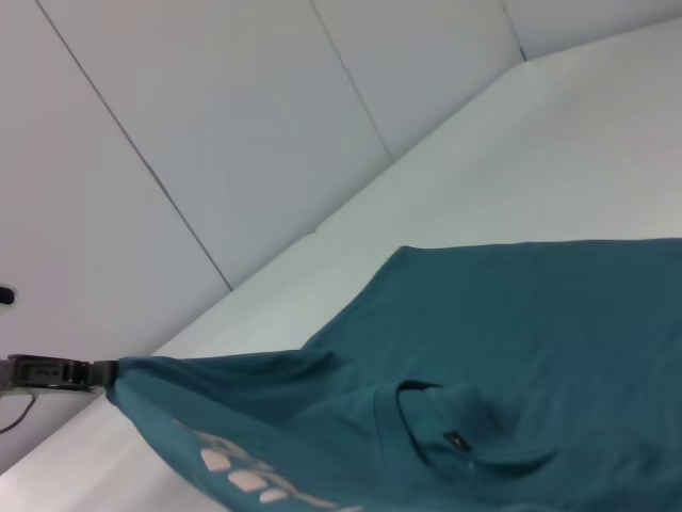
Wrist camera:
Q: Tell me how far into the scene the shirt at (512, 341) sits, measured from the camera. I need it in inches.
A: About 20.5 in
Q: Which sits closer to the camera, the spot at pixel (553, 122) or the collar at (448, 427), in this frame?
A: The collar at (448, 427)
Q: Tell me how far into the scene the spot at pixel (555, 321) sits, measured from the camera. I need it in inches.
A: About 20.2 in
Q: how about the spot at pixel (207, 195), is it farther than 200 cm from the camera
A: No
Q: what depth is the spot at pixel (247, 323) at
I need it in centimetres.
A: About 86.5 cm
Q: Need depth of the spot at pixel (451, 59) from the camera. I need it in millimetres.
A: About 1226 mm
